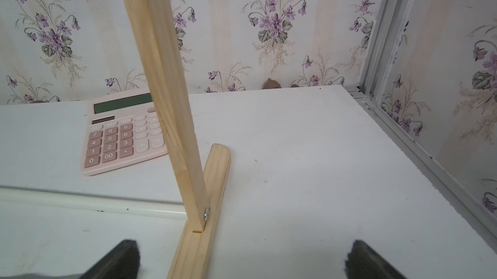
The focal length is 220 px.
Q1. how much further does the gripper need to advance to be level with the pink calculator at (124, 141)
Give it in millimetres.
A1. 215 millimetres

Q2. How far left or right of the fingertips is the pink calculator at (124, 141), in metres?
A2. left: 0.169 metres

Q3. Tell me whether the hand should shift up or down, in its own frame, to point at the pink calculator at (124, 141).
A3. down

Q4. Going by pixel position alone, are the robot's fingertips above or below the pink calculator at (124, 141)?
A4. below

